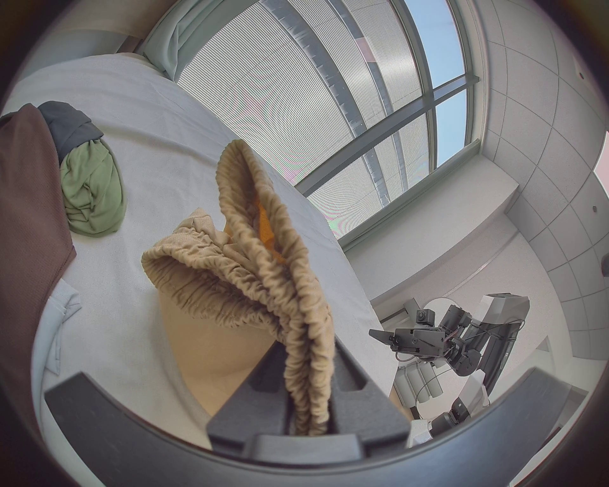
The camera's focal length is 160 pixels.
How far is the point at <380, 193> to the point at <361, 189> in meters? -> A string stretched from the point at <380, 193> to the point at <361, 189> would measure 0.34 metres.
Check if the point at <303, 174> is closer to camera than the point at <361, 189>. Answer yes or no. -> Yes
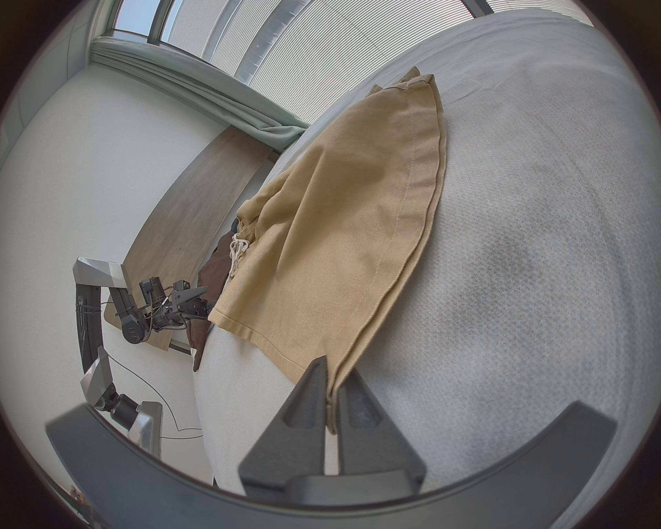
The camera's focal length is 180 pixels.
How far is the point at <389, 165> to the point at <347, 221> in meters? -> A string stretched from the point at <389, 165> to the point at <347, 221> would measure 0.06 metres.
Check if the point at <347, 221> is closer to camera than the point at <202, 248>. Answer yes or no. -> Yes
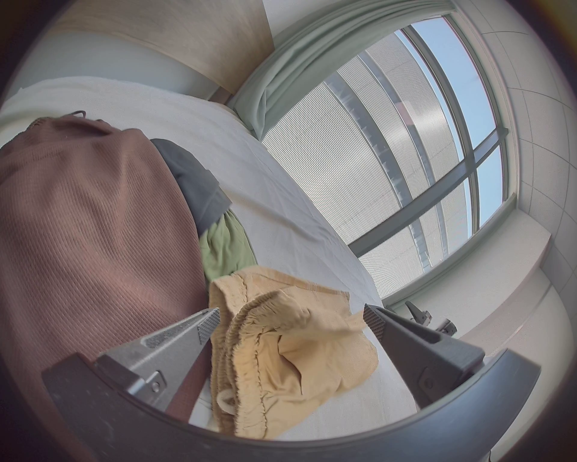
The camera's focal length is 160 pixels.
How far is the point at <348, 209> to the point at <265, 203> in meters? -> A string stretched from the point at <348, 209> to the point at <265, 203> would measure 1.04 metres.
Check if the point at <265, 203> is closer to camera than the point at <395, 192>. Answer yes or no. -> Yes
